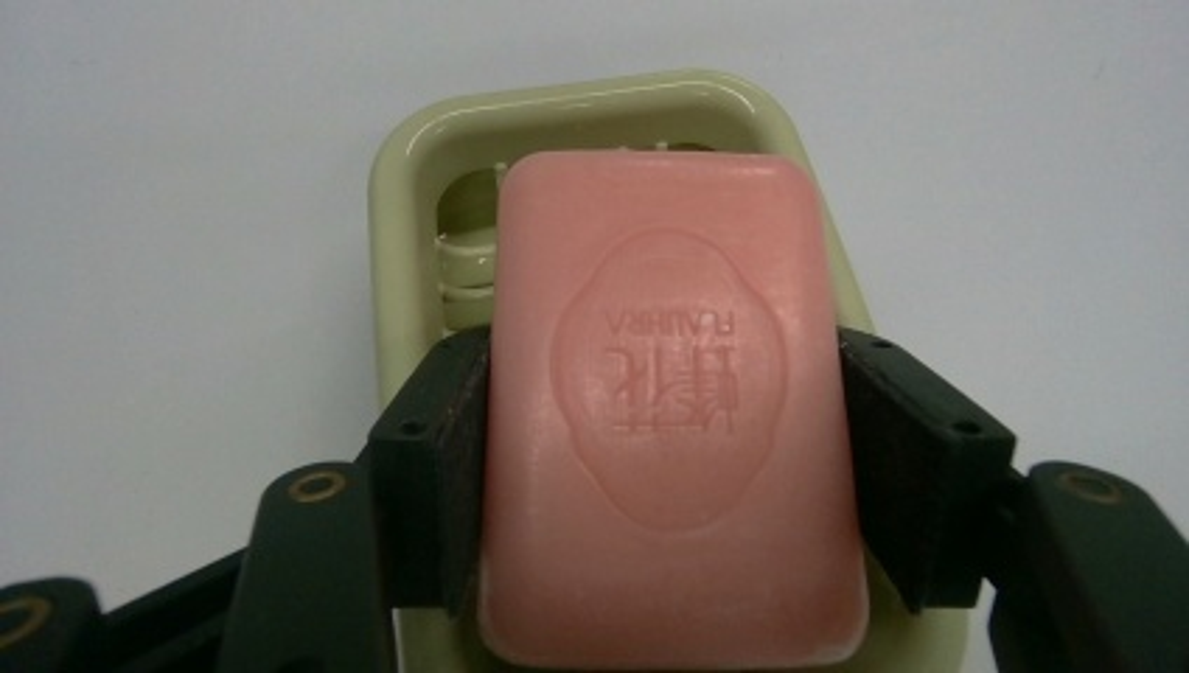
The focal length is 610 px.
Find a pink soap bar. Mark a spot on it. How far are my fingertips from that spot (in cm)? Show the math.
Where the fingertips would meet: pixel (646, 377), depth ≈ 11.4 cm
Pink soap bar: pixel (674, 545), depth ≈ 7.0 cm
Ahead = object depth − fingertip depth = 7.0 − 11.4 = -4.4 cm
Right of the fingertips ≈ 0.0 cm
Down from the fingertips ≈ 1.7 cm
Total distance = √(ahead² + right² + down²) = √((-4.4)² + 0.0² + 1.7²) = 4.7 cm
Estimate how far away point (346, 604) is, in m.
0.049
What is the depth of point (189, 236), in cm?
14.4
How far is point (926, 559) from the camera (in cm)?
6.8
